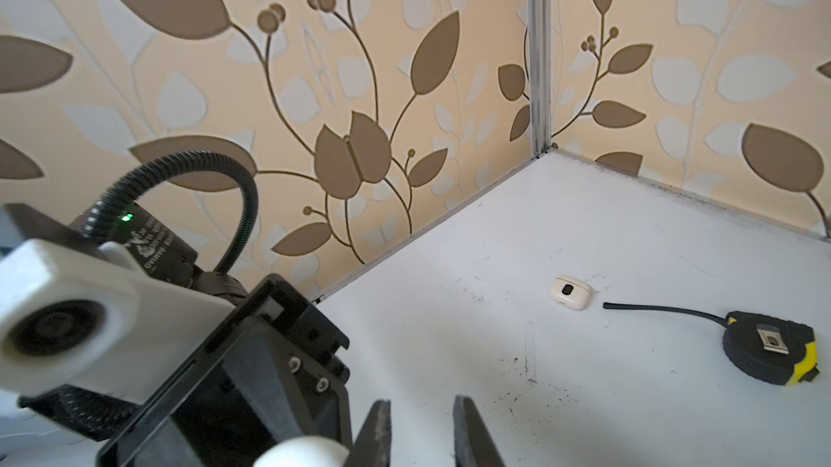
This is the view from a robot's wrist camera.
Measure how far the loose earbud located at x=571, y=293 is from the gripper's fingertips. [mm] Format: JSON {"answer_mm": 436}
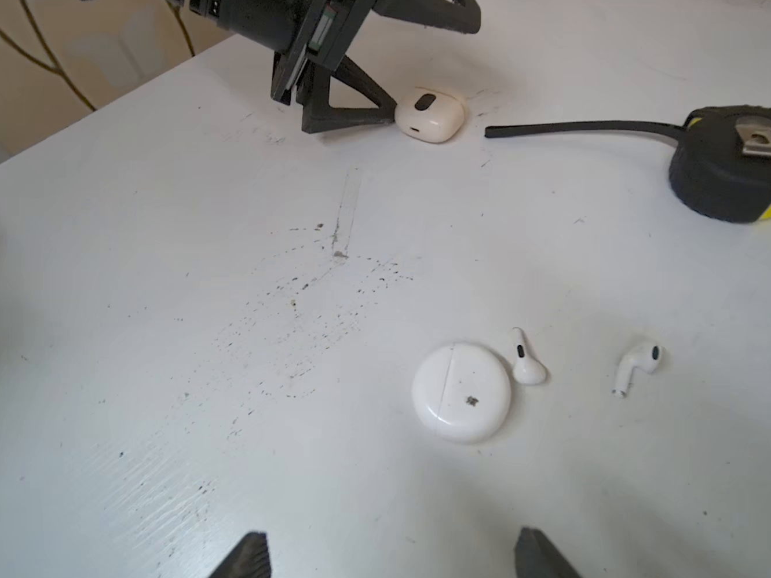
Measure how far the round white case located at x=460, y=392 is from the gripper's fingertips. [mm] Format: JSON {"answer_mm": 105}
